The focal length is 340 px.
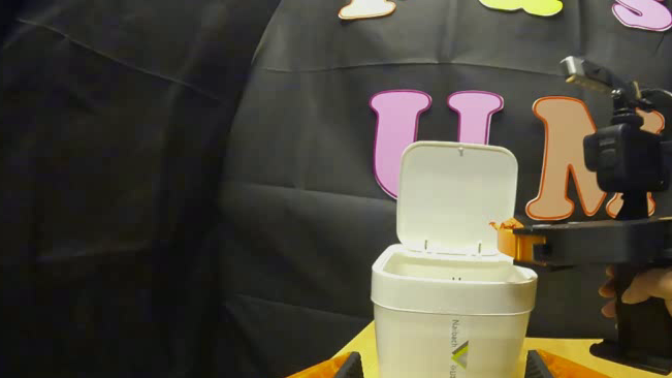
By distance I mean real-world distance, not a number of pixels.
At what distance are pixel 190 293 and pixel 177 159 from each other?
0.380 meters

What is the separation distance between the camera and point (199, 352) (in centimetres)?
77.1

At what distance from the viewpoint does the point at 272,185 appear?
0.843 meters

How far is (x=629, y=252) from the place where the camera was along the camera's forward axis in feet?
0.377

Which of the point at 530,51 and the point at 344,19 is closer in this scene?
the point at 530,51

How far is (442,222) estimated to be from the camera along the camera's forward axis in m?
0.483

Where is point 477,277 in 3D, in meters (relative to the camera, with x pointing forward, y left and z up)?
(0.456, -0.214, -0.159)

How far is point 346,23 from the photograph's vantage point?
0.820 meters

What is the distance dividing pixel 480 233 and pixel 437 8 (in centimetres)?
66.5

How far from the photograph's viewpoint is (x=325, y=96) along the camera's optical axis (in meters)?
0.824

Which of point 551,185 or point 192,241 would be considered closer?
point 551,185

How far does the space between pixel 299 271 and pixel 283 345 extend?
0.276 metres

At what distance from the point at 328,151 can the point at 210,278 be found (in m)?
0.515

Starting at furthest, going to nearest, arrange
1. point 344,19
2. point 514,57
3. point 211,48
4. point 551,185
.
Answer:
point 344,19 → point 211,48 → point 514,57 → point 551,185

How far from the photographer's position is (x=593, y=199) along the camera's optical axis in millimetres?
523

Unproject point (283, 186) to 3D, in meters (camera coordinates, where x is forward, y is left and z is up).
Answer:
(0.833, 0.137, 0.008)

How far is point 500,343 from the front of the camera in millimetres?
294

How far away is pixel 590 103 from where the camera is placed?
1.695ft

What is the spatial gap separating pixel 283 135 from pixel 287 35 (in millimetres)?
370

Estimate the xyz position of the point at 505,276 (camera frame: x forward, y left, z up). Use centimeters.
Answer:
(42.4, -24.7, -15.2)

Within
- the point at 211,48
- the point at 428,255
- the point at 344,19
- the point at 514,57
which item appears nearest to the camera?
the point at 428,255

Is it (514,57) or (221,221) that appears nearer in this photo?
(514,57)

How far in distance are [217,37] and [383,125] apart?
0.536 metres
